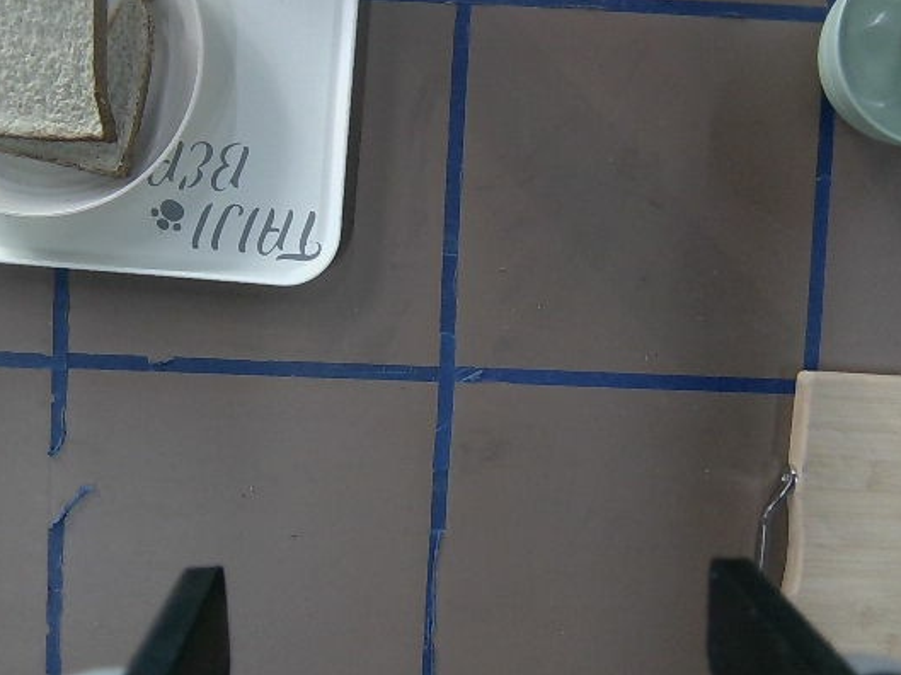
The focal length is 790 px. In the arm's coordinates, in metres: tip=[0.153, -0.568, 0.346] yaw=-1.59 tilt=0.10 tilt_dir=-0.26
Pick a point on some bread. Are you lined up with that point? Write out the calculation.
Bread: at (16, 26)
Where the gripper would land: (413, 386)
Offset right in the image ≈ -0.217 m
Offset up in the image ≈ 0.210 m
Image right, in the arm's axes = (cos(yaw), sin(yaw)) = (cos(-1.59), sin(-1.59)) = (-0.019, -1.000)
Image up, in the arm's axes = (-sin(yaw), cos(yaw)) = (1.000, -0.019)
Move = offset right * image right + offset up * image up = -0.217 * (-0.019, -1.000) + 0.210 * (1.000, -0.019) = (0.214, 0.213) m
Goal = tip + move = (0.153, -0.568) + (0.214, 0.213) = (0.367, -0.355) m
Distance to move = sqrt(0.214^2 + 0.213^2) = 0.302 m
Lined up (within 0.02 m)? 0.302 >= 0.02, so no
